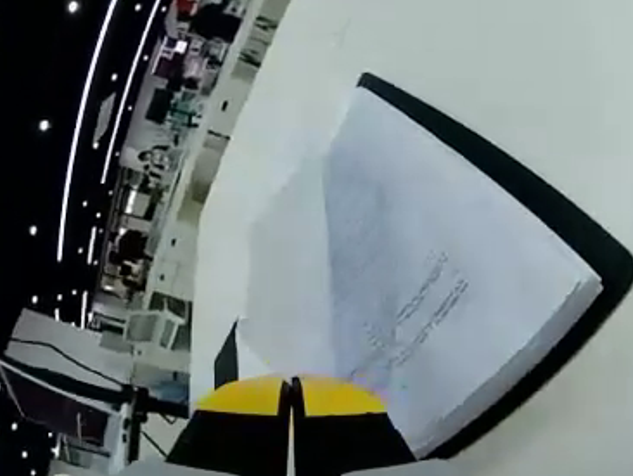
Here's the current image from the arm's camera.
the folder at (460, 265) vs the spot at (578, 386) closest: the spot at (578, 386)
d(the spot at (578, 386), the folder at (460, 265)): 3.4 inches
the spot at (177, 250)-the spot at (362, 115) closer to camera: the spot at (362, 115)
the spot at (450, 364) z distance from camera: 6.3 inches
nearer item, the spot at (134, 54) vs the spot at (390, 277): the spot at (390, 277)
